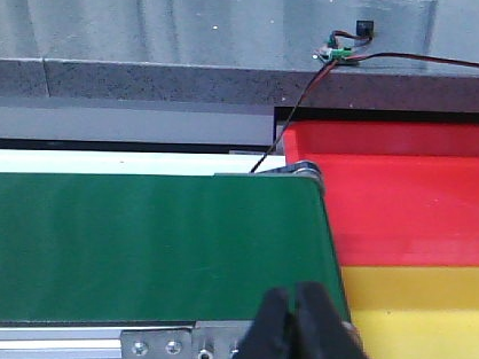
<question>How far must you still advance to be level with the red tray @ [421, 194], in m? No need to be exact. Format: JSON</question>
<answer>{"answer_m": 0.39}</answer>
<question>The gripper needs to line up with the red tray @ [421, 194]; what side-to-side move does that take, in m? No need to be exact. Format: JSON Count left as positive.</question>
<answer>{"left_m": -0.12}</answer>
